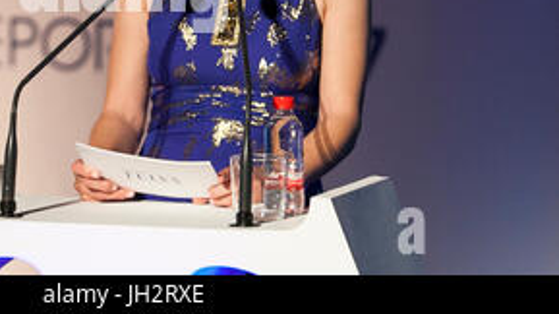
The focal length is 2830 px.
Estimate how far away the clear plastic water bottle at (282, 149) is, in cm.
573.8
